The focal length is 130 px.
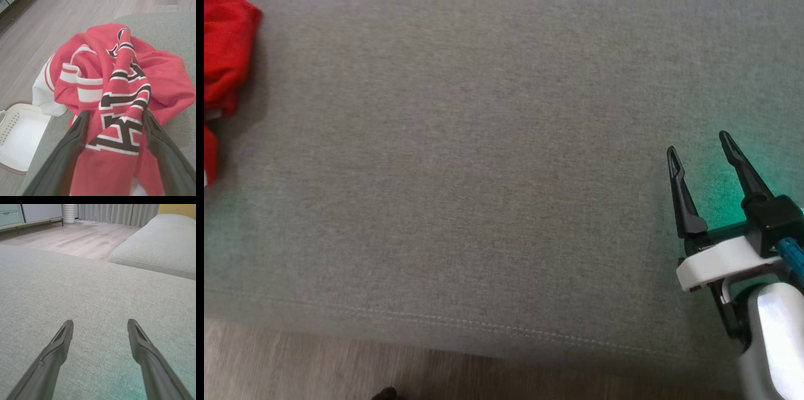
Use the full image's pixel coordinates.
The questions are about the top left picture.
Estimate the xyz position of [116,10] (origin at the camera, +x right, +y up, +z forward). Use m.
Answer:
(0.148, 0.710, 1.089)

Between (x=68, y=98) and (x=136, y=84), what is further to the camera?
(x=68, y=98)

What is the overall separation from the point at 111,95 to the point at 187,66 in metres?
0.16

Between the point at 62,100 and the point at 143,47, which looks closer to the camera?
the point at 62,100

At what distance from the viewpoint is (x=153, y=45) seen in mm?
239

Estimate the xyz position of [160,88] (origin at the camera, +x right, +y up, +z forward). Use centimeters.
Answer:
(6.5, 1.0, 13.2)

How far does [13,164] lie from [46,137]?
16.28 inches

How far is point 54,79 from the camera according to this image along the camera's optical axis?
0.522 ft

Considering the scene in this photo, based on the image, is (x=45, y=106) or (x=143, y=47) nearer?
(x=143, y=47)

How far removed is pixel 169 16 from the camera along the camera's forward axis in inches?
10.84

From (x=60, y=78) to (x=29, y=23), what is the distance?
1623 mm

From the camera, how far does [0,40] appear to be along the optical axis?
142.6 cm

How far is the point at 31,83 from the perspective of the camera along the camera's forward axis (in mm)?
910

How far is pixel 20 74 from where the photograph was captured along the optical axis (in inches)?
39.68

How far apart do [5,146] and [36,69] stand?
0.55 metres

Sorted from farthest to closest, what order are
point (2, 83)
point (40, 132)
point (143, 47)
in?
point (2, 83)
point (40, 132)
point (143, 47)

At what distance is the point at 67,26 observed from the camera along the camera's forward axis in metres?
1.18

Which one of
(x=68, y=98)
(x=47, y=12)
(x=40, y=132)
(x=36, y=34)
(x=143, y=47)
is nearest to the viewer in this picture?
(x=68, y=98)

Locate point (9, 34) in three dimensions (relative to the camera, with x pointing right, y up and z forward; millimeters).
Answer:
(-883, 642, 1445)

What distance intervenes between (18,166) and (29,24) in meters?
1.41

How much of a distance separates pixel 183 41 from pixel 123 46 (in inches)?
6.26

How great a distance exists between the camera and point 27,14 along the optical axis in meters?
1.58

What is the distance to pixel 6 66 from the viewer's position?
112.3cm
